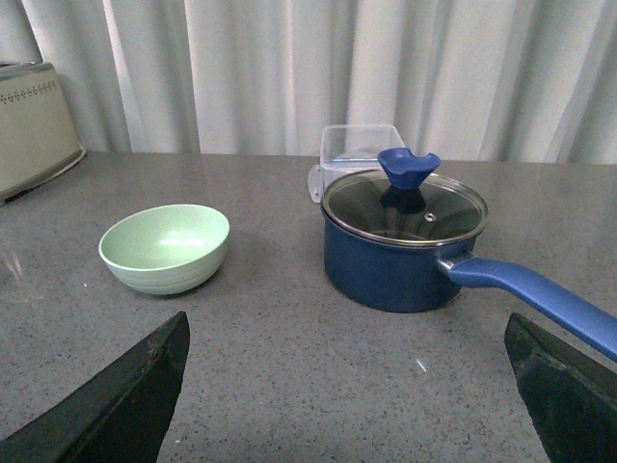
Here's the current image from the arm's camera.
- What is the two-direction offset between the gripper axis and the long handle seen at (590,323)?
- right: 16.5 centimetres, down: 9.5 centimetres
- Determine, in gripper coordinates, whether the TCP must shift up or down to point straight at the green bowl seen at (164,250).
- down
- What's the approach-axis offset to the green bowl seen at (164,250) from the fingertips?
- roughly 31.2 centimetres
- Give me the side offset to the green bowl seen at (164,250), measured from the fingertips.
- left: 18.2 centimetres
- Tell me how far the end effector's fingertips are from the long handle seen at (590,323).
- roughly 21.6 centimetres
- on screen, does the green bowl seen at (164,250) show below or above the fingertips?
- above
